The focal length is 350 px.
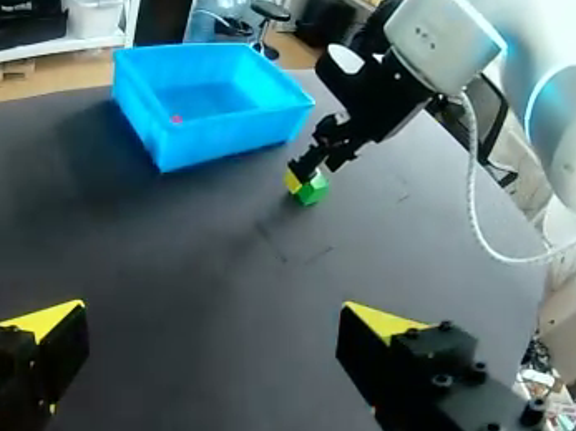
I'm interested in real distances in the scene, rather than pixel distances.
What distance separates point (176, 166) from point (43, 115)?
190 millimetres

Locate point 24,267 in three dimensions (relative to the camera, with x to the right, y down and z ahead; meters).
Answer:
(-0.220, 0.052, 0.234)

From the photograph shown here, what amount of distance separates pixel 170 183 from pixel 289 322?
0.194m

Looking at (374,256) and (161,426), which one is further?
(374,256)

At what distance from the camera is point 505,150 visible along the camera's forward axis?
1.578m

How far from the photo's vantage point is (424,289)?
0.423 metres

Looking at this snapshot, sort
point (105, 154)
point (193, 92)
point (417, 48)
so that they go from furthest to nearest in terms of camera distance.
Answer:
point (193, 92), point (105, 154), point (417, 48)

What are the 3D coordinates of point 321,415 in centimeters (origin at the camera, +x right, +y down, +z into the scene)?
(3.8, 17.6, 27.3)

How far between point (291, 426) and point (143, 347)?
0.140m

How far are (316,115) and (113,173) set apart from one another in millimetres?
364

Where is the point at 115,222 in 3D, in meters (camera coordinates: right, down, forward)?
(-0.163, 0.009, 0.304)

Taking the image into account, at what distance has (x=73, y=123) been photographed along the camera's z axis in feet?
1.164

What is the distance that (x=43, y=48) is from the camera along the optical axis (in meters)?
1.282

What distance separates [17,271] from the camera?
0.753 ft

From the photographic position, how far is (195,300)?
11.57 inches

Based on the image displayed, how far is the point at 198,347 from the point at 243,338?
0.133 feet

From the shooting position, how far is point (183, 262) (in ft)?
1.023

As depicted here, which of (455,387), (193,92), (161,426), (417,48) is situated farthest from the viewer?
(193,92)

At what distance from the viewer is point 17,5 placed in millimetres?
1125

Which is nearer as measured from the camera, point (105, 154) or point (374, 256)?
point (105, 154)

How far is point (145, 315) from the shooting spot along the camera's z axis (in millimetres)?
265

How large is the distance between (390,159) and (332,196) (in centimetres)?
19.7

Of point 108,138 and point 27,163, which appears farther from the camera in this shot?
point 108,138
